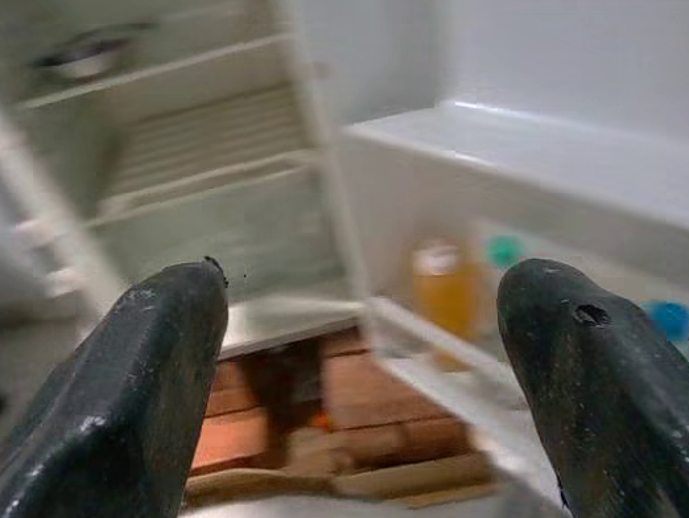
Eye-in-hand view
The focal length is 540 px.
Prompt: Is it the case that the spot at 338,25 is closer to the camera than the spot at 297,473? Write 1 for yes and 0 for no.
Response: 1

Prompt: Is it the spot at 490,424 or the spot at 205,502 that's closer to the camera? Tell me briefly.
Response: The spot at 490,424 is in front.

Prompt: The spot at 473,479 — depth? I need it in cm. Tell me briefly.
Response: 85.8 centimetres from the camera.

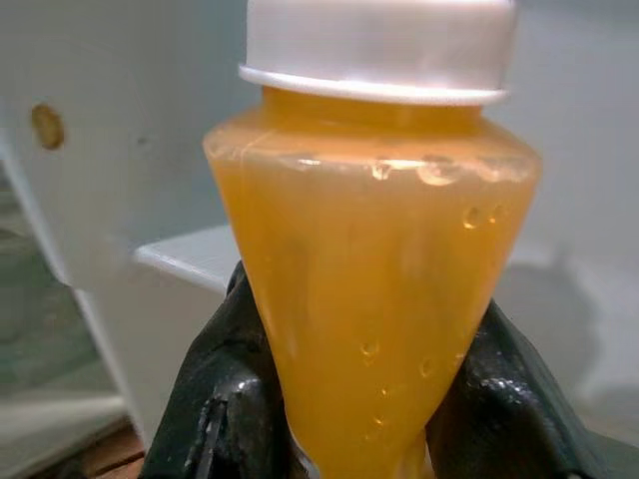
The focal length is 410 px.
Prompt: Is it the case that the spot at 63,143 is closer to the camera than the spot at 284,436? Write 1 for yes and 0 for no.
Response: 0

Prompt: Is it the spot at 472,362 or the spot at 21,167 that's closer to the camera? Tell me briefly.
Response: The spot at 472,362 is in front.

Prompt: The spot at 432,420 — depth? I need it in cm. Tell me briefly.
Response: 6.4 centimetres from the camera.

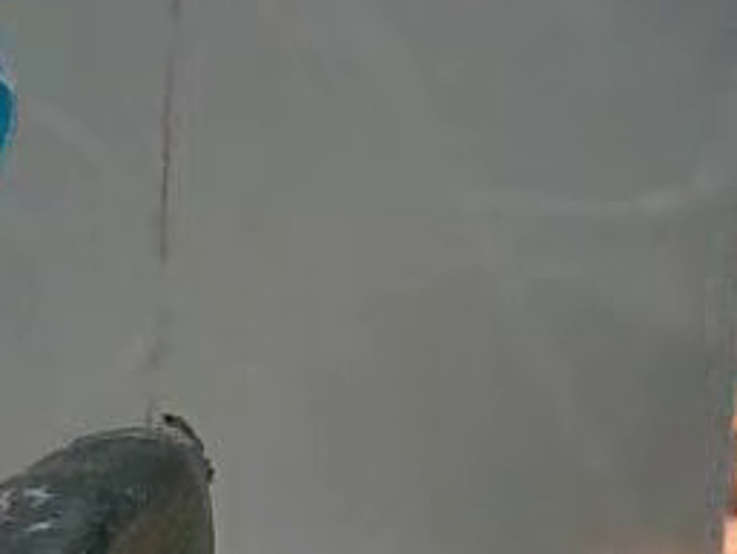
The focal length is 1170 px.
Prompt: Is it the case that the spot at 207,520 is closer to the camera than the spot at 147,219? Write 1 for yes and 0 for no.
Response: 1

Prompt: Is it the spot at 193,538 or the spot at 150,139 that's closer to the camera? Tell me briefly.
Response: The spot at 193,538 is in front.

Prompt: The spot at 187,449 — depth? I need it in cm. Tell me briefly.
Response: 9.6 centimetres from the camera.

